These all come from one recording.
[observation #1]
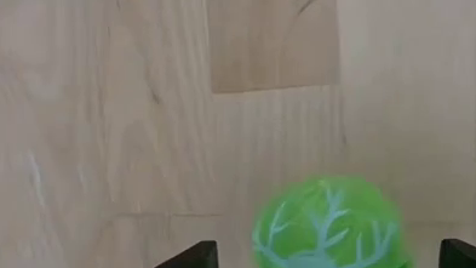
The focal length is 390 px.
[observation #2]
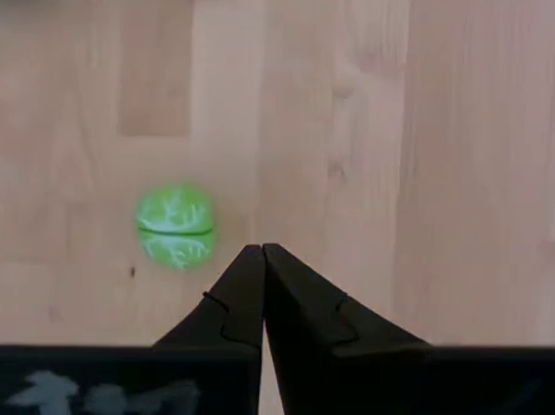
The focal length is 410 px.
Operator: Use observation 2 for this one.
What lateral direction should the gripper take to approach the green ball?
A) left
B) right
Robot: A)
